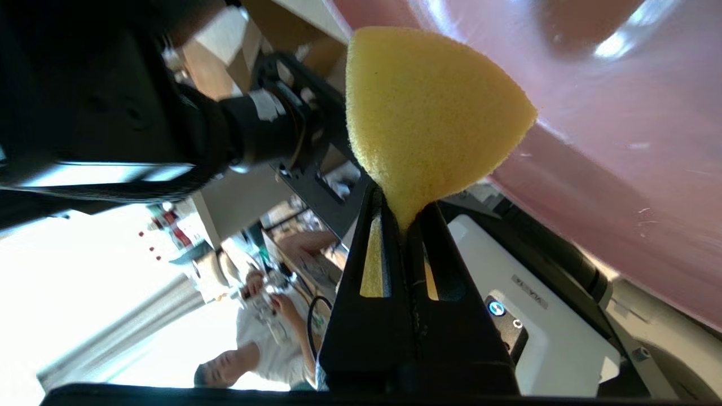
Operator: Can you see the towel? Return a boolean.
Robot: False
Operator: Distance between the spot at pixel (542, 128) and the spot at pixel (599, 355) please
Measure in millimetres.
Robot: About 218 mm.
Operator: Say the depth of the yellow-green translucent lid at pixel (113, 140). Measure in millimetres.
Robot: I don't see the yellow-green translucent lid anywhere in the frame.
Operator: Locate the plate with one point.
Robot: (620, 124)
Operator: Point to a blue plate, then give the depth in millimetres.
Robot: No blue plate in view, so I can't say.
